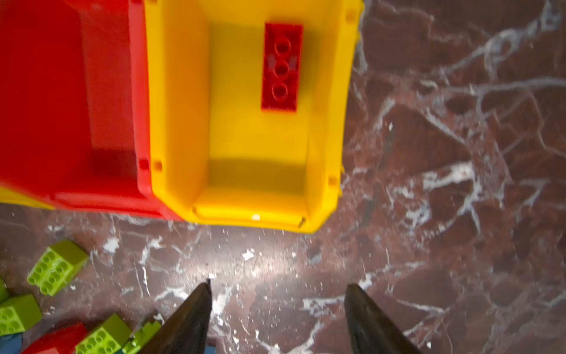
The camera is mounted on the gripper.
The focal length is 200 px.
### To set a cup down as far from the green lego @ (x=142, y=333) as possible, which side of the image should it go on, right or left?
right

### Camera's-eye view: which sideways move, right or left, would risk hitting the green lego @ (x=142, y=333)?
left

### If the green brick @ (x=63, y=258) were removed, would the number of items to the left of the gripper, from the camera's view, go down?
yes

